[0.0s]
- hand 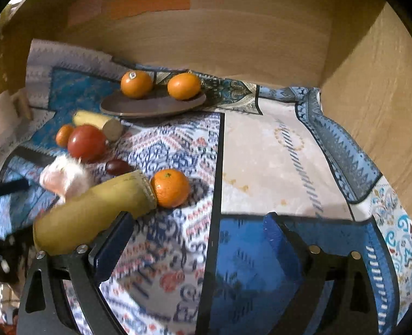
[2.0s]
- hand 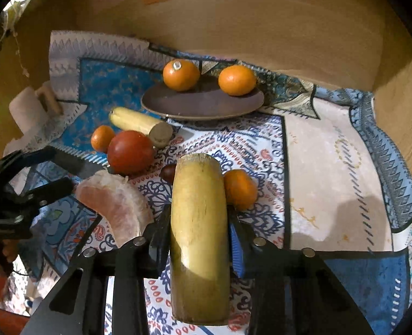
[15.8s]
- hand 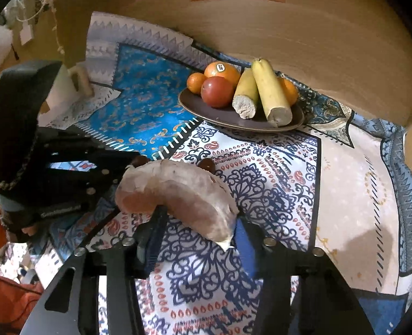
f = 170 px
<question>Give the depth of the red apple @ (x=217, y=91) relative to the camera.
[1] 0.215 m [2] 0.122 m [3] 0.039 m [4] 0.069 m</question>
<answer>[1] 0.215 m</answer>
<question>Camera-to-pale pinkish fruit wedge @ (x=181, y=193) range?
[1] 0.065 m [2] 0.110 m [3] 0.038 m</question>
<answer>[2] 0.110 m</answer>
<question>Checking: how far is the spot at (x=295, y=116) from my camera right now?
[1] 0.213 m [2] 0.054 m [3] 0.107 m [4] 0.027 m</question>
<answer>[1] 0.213 m</answer>
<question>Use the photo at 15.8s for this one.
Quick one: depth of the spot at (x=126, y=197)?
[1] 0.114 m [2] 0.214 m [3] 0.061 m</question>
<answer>[1] 0.114 m</answer>
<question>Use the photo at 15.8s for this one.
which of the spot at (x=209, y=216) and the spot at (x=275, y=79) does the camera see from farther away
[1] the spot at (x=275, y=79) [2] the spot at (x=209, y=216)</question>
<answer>[1] the spot at (x=275, y=79)</answer>
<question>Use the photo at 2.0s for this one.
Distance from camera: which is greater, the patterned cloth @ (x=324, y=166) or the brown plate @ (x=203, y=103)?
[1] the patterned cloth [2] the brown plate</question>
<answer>[2] the brown plate</answer>
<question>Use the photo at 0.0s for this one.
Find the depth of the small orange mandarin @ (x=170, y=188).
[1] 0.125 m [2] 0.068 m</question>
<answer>[1] 0.125 m</answer>
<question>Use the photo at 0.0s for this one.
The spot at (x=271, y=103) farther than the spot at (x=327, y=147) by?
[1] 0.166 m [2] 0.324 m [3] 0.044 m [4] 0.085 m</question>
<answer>[4] 0.085 m</answer>
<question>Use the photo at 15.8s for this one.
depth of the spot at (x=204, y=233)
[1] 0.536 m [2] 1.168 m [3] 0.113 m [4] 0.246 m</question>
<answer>[3] 0.113 m</answer>
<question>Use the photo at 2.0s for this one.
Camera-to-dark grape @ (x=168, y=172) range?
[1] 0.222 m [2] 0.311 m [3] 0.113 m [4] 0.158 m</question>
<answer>[4] 0.158 m</answer>
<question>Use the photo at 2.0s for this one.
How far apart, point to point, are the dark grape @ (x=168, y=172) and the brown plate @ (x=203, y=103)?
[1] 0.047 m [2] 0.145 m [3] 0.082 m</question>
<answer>[2] 0.145 m</answer>
